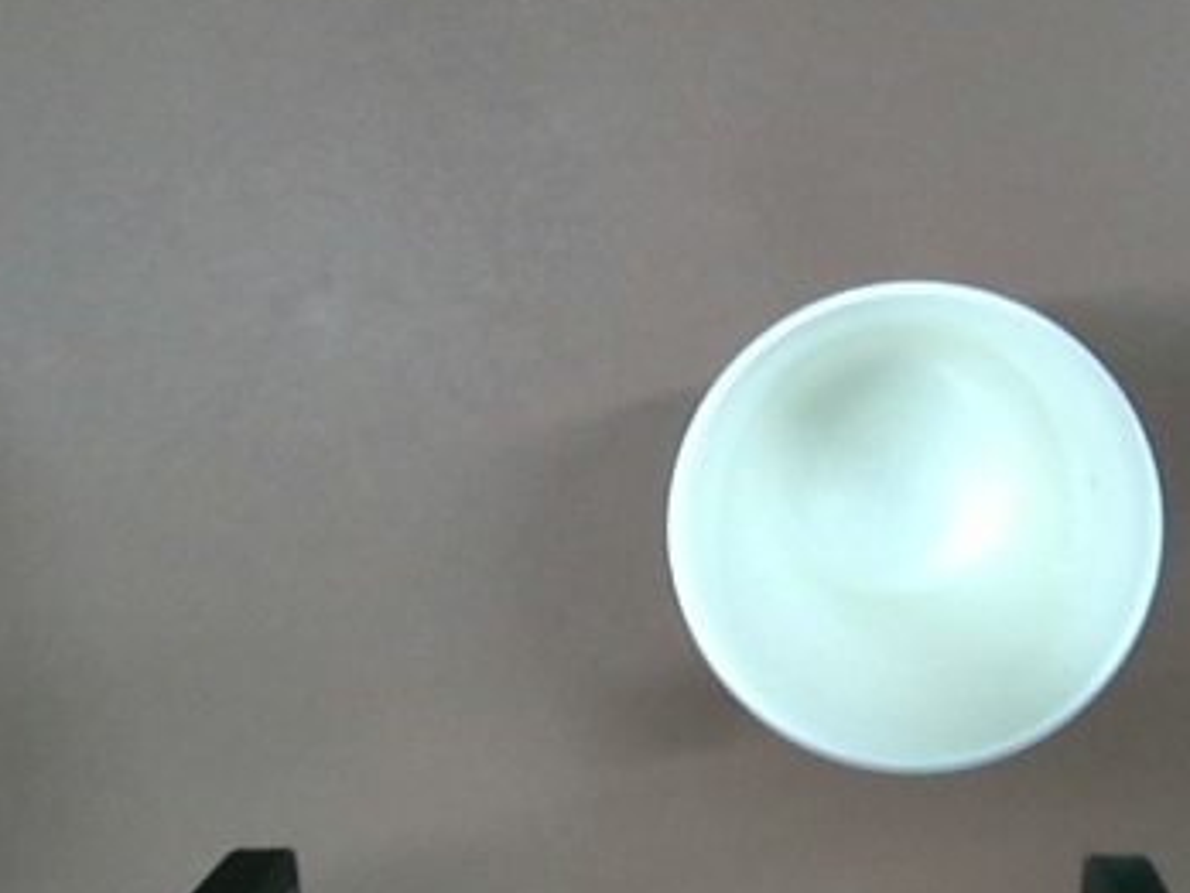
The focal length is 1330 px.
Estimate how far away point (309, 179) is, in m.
0.289
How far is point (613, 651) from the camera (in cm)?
29.4
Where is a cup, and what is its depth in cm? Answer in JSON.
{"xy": [918, 514], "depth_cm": 28.4}
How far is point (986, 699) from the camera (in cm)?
22.7
